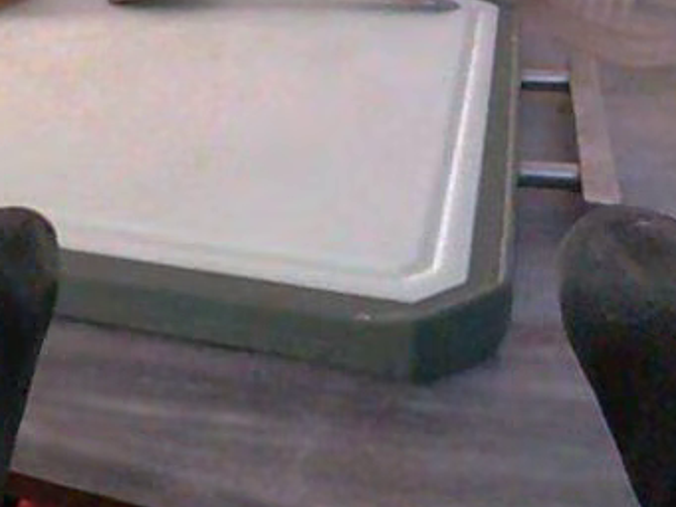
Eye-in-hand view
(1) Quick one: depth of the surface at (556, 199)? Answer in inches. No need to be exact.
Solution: 11 inches
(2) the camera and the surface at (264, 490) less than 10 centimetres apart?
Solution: no
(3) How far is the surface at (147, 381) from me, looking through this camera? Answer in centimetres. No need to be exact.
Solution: 20 centimetres
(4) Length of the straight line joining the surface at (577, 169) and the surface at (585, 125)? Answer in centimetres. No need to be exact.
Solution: 3 centimetres
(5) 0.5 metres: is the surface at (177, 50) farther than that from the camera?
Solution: no
